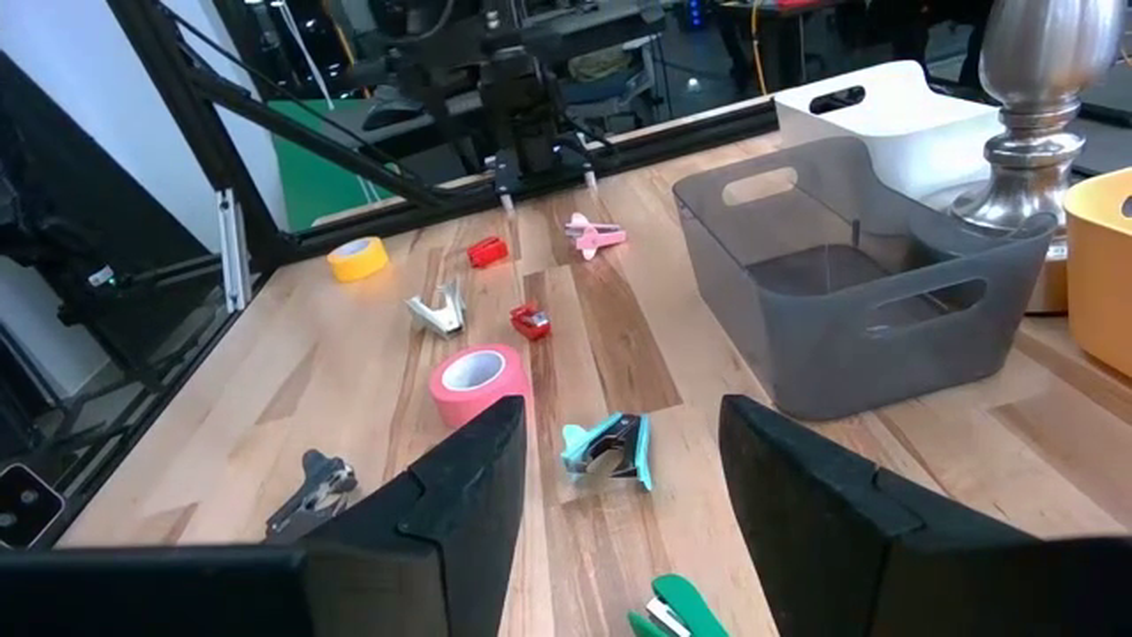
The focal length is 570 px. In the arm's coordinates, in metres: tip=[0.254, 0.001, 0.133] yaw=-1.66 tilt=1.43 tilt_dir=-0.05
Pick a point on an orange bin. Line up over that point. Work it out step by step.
Orange bin: at (1099, 204)
Going straight down, the gripper lands: below the picture
Offset right in the picture: about 0.228 m
Offset up in the picture: about 0.179 m
Picture right, in the arm's axes = (cos(yaw), sin(yaw)) = (cos(-1.66), sin(-1.66)) = (-0.089, -0.996)
Picture up, in the arm's axes = (-sin(yaw), cos(yaw)) = (0.996, -0.089)
Move = offset right * picture right + offset up * picture up = 0.228 * (-0.089, -0.996) + 0.179 * (0.996, -0.089) = (0.158, -0.243) m
New position = tip + move = (0.254, 0.001) + (0.158, -0.243) = (0.412, -0.242) m
Distance to move = sqrt(0.158^2 + (-0.243)^2) = 0.290 m
Lined up already (within 0.02 m)? 0.290 >= 0.02, so no
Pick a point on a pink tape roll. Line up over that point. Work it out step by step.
Pink tape roll: at (481, 374)
Going straight down, the gripper lands: below the picture
Offset right in the picture: about -0.110 m
Offset up in the picture: about 0.232 m
Picture right, in the arm's axes = (cos(yaw), sin(yaw)) = (cos(-1.66), sin(-1.66)) = (-0.089, -0.996)
Picture up, in the arm's axes = (-sin(yaw), cos(yaw)) = (0.996, -0.089)
Move = offset right * picture right + offset up * picture up = -0.110 * (-0.089, -0.996) + 0.232 * (0.996, -0.089) = (0.241, 0.089) m
New position = tip + move = (0.254, 0.001) + (0.241, 0.089) = (0.495, 0.090) m
Distance to move = sqrt(0.241^2 + 0.089^2) = 0.257 m
Lined up already (within 0.02 m)? 0.257 >= 0.02, so no
